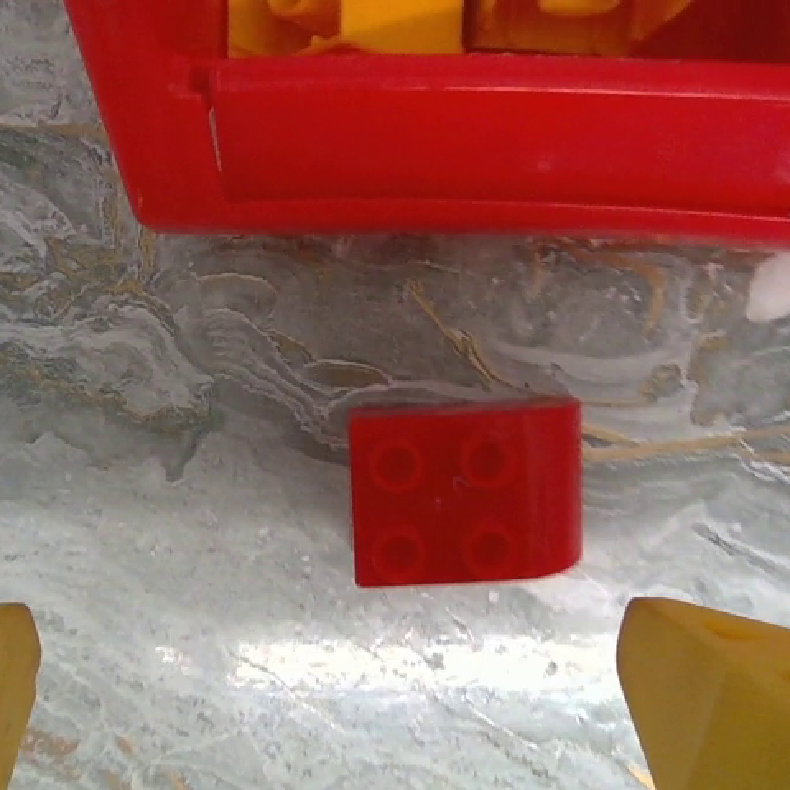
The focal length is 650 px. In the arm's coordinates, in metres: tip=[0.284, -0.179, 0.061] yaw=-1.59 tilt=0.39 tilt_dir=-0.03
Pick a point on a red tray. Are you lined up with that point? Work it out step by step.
Red tray: at (489, 139)
Where the gripper would land: (324, 548)
Offset right in the image ≈ 0.024 m
Offset up in the image ≈ 0.071 m
Image right, in the arm's axes = (cos(yaw), sin(yaw)) = (cos(-1.59), sin(-1.59)) = (-0.019, -1.000)
Image up, in the arm's axes = (-sin(yaw), cos(yaw)) = (1.000, -0.019)
Move = offset right · image right + offset up · image up = 0.024 · (-0.019, -1.000) + 0.071 · (1.000, -0.019) = (0.071, -0.025) m
Goal = tip + move = (0.284, -0.179) + (0.071, -0.025) = (0.355, -0.204) m
Distance to move = √(0.071² + (-0.025)²) = 0.075 m
Lined up (within 0.02 m)? 0.075 ≥ 0.02, so no
